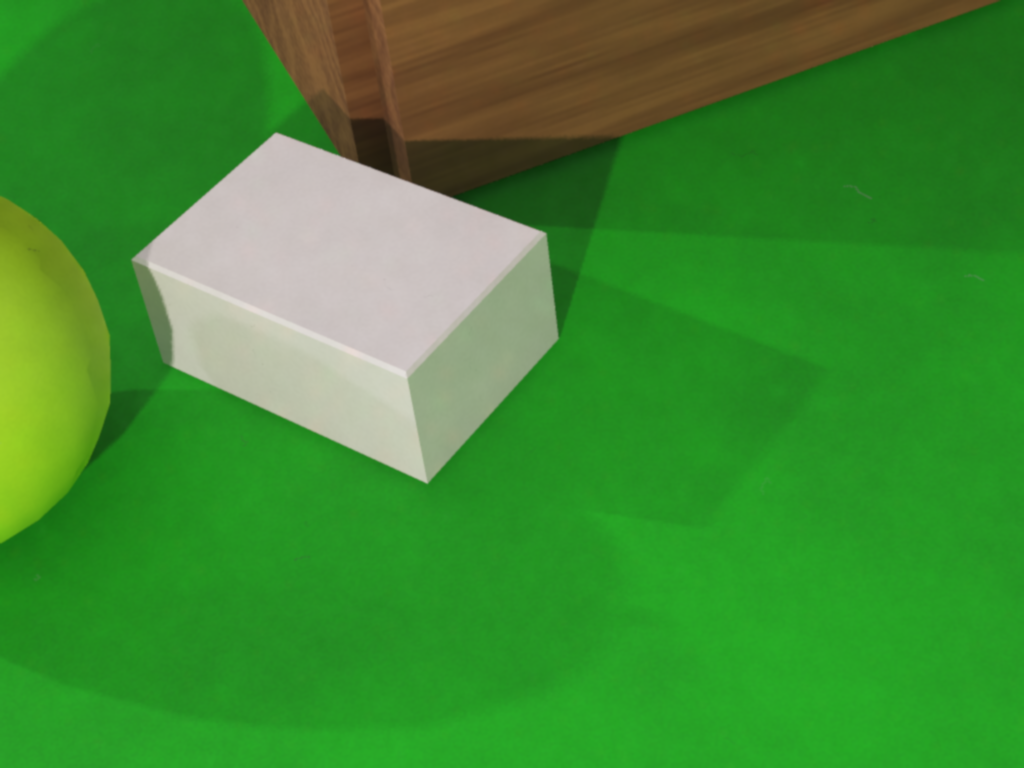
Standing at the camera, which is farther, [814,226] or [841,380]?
[814,226]

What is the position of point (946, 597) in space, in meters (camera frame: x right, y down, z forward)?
(0.079, 0.039, 0.363)

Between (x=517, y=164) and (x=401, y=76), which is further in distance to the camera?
(x=517, y=164)

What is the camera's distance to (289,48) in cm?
48.5

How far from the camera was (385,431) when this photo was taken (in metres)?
0.391

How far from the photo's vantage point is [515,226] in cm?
40.0

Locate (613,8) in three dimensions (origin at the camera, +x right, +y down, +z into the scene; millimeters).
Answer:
(22, -83, 438)

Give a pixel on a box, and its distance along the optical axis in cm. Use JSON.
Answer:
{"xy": [351, 302], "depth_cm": 38.9}

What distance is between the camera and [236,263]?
0.401m

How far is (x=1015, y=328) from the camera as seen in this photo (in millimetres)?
409

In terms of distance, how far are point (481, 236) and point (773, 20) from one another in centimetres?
10.5

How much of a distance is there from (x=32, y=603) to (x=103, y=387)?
1.74 inches

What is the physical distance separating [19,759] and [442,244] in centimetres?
12.8

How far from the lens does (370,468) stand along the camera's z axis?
0.400 meters

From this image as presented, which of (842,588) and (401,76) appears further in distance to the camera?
(401,76)

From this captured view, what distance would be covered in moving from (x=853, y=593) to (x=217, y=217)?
151 millimetres

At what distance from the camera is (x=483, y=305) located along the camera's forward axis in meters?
0.388

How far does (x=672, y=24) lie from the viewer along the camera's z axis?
448 millimetres
